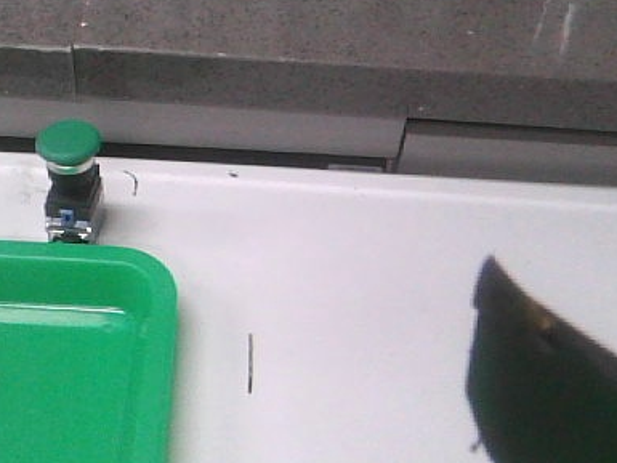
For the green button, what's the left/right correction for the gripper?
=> Left: 8.1 cm.
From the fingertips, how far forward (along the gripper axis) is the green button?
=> 33.4 cm.
